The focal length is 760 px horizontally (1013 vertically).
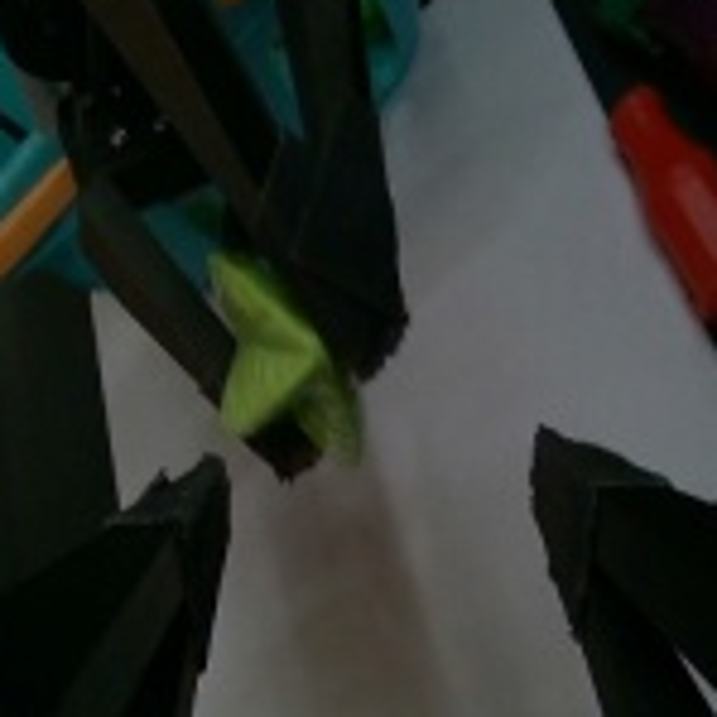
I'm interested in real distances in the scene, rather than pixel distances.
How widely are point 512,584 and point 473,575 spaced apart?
12 millimetres

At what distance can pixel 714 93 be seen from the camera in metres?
0.228

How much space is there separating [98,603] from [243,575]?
17.9cm

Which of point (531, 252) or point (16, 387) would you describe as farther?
point (16, 387)

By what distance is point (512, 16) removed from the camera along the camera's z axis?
28.0cm

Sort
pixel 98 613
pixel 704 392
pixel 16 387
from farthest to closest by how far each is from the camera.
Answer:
pixel 16 387 > pixel 704 392 > pixel 98 613

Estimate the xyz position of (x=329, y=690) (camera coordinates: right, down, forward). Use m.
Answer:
(-0.009, 0.080, 0.240)

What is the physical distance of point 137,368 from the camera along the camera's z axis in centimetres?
31.3

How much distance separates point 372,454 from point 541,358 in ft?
0.198

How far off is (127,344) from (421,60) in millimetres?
149

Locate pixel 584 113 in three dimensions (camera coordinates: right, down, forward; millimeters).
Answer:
(76, -62, 257)

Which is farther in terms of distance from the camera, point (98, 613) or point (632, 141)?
point (632, 141)

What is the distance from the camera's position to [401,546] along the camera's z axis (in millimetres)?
243

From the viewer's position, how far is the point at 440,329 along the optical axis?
0.257 m

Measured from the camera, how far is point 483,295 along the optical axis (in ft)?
0.834

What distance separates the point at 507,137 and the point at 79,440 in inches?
7.73

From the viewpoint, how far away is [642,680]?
0.376 feet

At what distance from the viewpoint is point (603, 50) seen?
0.260 meters

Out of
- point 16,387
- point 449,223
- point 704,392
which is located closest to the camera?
point 704,392

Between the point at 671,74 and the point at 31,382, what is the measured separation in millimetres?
277

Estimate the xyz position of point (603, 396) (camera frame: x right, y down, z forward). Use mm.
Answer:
(74, 9, 228)

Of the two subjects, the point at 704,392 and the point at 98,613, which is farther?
the point at 704,392

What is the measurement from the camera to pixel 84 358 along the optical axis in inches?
12.96
